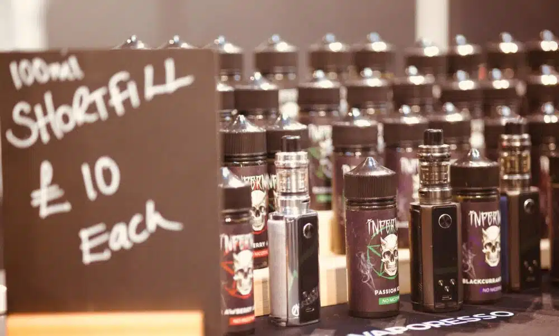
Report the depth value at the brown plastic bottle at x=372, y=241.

about 101.8 centimeters

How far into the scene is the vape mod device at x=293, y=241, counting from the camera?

about 100.1 centimeters

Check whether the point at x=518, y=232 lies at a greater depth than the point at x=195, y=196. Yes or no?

yes

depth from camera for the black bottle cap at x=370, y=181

about 101.0 centimeters

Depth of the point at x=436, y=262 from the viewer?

about 103.6 centimeters

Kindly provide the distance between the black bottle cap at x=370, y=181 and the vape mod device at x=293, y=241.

about 7.6 centimeters

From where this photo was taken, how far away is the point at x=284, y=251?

about 100.2 centimeters

